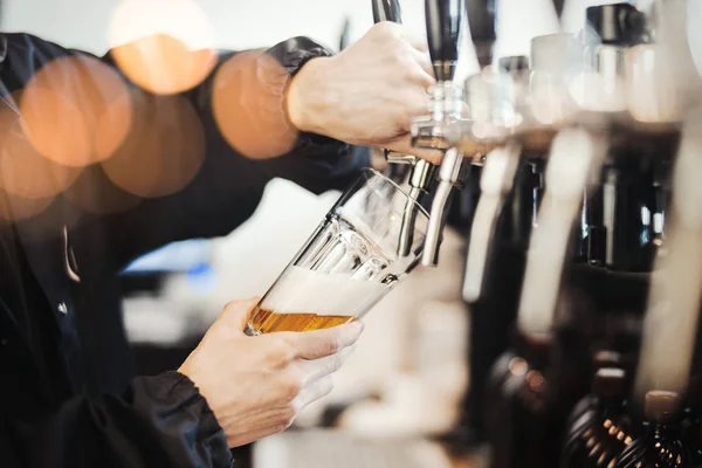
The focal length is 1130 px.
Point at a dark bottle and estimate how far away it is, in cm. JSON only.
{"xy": [592, 398], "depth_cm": 78.0}
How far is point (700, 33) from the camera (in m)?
0.60
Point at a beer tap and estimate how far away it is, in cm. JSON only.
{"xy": [557, 224], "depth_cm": 58.7}
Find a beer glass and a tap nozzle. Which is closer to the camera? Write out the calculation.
Beer glass: pixel (346, 260), depth ≈ 68.4 cm
Tap nozzle: pixel (441, 204), depth ≈ 62.1 cm
Comparison: 62.1 < 68.4
Answer: tap nozzle
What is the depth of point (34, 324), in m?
0.81
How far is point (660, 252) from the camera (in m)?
0.61
